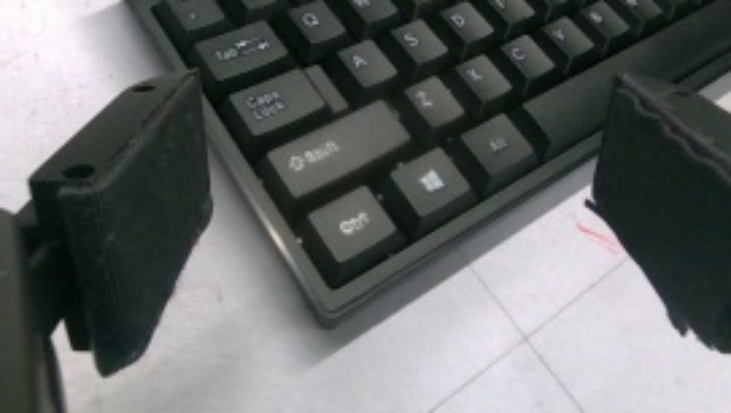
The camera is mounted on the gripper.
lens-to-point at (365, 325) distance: 5.7 inches
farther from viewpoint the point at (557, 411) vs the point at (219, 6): the point at (219, 6)
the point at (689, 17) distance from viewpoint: 7.9 inches
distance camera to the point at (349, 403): 5.3 inches
